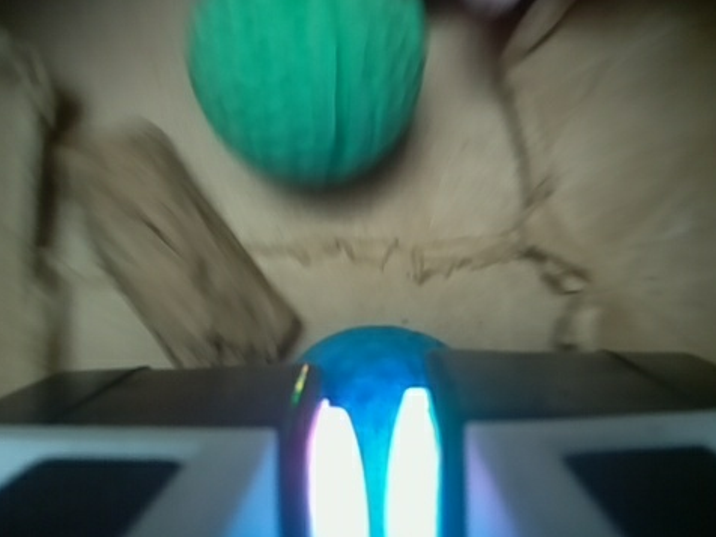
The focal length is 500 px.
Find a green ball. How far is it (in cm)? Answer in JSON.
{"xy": [307, 38], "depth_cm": 6.7}
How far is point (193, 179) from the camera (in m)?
0.103
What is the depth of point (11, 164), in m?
0.099
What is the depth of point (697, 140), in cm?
9.7
